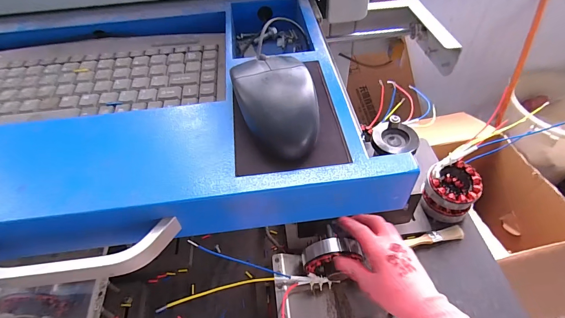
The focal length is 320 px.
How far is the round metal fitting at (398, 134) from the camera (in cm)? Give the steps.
Opposite edges: (371, 137), (419, 138)
Physical size: about 6.5 cm
Size in pixels = sqrt((419 - 371)^2 + (138 - 137)^2) = 48 px
Depth = focal length * physical size / size in pixels = 320 * 6.5 / 48 = 43.3 cm
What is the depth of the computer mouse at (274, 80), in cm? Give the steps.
Opposite edges: (272, 18), (295, 160)
Physical size: about 11.2 cm
Size in pixels = sqrt((295 - 272)^2 + (160 - 18)^2) = 144 px
Depth = focal length * physical size / size in pixels = 320 * 11.2 / 144 = 24.9 cm
